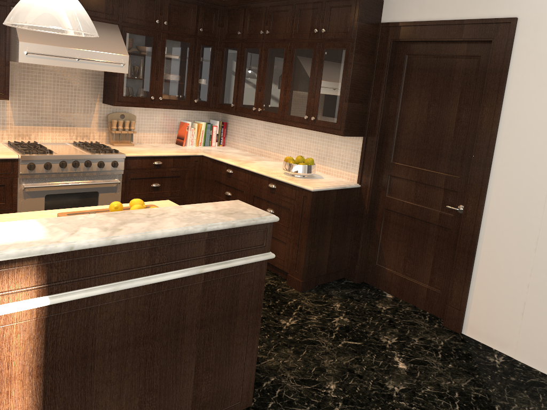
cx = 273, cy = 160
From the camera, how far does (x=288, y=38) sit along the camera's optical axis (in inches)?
178

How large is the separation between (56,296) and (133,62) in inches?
139

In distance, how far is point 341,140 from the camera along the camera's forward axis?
444 cm

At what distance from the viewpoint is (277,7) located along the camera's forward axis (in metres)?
4.63

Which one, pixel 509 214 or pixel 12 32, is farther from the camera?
pixel 12 32

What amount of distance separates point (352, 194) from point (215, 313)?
238cm

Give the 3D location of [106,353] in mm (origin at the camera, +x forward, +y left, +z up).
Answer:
(1809, 640, -741)

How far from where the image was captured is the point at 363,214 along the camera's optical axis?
425 cm

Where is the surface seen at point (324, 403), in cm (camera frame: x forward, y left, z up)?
(261, -28, -134)

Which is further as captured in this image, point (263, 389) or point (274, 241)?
point (274, 241)

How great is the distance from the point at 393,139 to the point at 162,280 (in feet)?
9.04

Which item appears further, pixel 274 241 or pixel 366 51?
pixel 274 241

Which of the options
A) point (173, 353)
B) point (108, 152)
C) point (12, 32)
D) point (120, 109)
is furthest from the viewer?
point (120, 109)

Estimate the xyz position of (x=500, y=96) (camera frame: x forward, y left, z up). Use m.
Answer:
(3.31, -1.59, 0.45)

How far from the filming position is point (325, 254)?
416 centimetres

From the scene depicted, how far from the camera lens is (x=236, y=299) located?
7.21 ft

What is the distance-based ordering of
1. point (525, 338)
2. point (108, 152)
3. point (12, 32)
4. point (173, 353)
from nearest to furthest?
point (173, 353)
point (525, 338)
point (12, 32)
point (108, 152)

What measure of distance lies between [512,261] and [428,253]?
0.71m

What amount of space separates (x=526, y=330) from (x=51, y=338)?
301 cm

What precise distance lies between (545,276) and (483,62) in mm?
1561

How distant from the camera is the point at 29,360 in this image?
162 cm

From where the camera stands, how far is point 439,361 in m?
3.15

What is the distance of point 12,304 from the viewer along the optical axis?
60.5 inches
